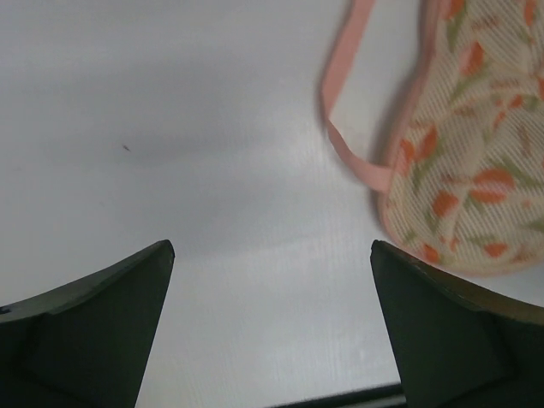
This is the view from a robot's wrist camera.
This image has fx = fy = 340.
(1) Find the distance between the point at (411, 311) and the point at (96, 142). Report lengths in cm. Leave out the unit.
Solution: 25.6
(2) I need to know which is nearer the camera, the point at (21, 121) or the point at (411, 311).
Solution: point at (411, 311)
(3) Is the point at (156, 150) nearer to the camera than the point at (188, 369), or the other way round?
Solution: point at (156, 150)
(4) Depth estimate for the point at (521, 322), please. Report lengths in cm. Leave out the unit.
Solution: 6.2
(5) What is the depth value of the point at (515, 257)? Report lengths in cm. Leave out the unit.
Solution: 27.9
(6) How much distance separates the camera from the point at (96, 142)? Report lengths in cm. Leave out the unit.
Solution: 26.4
